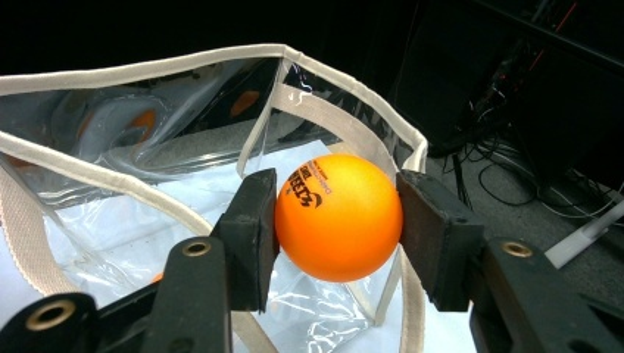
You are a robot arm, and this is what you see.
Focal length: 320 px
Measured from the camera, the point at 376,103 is 0.25 m away.
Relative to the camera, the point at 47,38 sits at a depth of 0.65 m.
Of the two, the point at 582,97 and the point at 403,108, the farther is the point at 403,108.
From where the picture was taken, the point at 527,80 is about 1.58 m away.
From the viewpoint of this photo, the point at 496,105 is 1.67 m away.
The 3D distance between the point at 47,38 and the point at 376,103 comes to 0.74 m.
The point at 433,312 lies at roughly 0.33 m from the camera.
